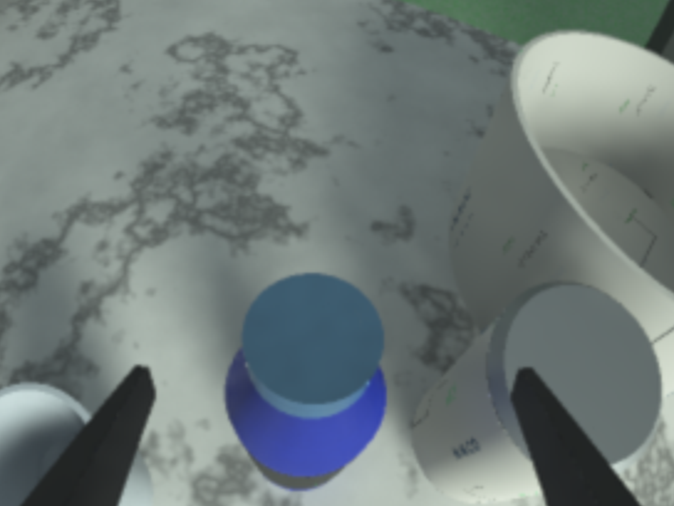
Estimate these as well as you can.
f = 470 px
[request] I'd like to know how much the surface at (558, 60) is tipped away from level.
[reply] about 90 deg
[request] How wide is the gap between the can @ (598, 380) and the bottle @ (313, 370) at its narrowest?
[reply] about 33 mm
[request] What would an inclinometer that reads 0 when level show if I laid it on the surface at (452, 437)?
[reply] about 90 deg
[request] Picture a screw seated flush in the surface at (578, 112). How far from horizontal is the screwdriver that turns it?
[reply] about 0 deg
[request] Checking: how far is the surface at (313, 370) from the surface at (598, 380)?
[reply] about 104 mm
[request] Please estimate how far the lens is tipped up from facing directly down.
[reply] about 33 deg
